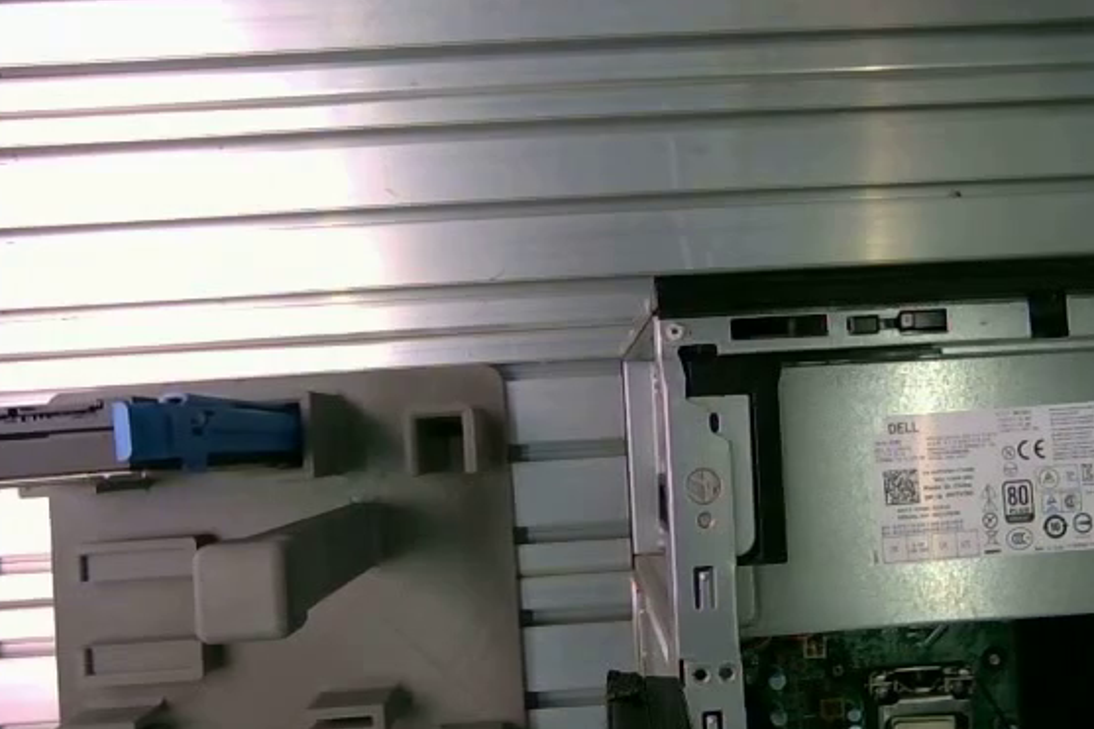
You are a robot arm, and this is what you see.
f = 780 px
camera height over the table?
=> ~37.6 centimeters
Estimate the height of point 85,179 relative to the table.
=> ~0.0 centimeters
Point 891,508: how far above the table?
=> ~15.6 centimeters
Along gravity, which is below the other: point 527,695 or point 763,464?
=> Point 527,695
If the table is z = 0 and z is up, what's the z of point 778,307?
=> ~16.6 centimeters
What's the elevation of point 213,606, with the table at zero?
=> ~14.3 centimeters
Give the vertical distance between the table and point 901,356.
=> ~15.8 centimeters
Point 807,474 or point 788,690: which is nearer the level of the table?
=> Point 788,690
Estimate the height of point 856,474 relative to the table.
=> ~15.6 centimeters
